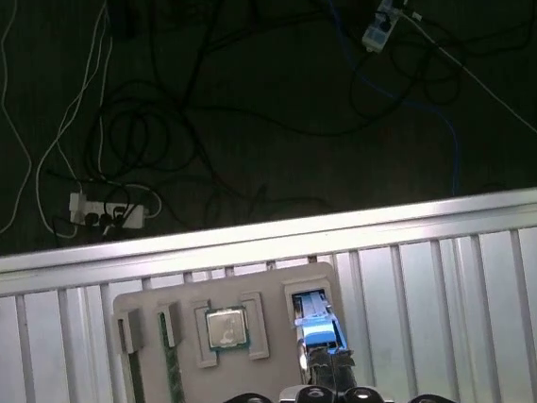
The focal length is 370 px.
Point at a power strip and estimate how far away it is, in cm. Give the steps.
Location: (80, 208)
Edges: (70, 207), (143, 219)
Span in pixels = sqrt((143 - 70)^2 + (219 - 207)^2) = 74 px
Real span ≈ 23.0 cm
Distance from the camera = focal length * real span / span in pixels = 370 * 23.0 / 74 = 115.0 cm
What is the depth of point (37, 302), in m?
0.34
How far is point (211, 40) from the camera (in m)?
1.16
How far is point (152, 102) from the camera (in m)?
1.16
